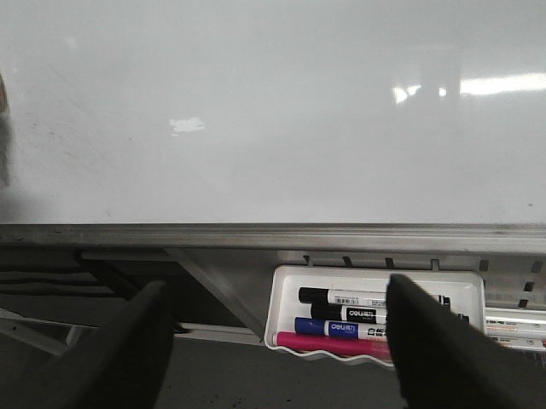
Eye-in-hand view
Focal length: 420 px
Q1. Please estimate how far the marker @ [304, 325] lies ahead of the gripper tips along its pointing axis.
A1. 24.7 cm

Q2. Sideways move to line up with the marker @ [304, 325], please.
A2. 3.1 cm to the right

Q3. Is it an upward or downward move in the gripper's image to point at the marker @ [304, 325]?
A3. down

